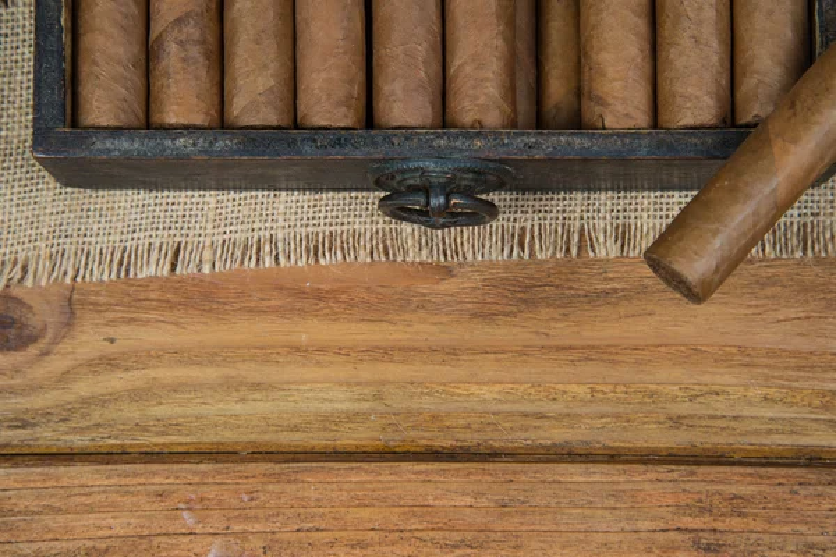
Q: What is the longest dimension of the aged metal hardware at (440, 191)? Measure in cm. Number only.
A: 4
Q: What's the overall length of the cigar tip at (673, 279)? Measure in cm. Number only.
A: 2
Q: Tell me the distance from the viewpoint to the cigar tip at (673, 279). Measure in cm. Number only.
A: 34
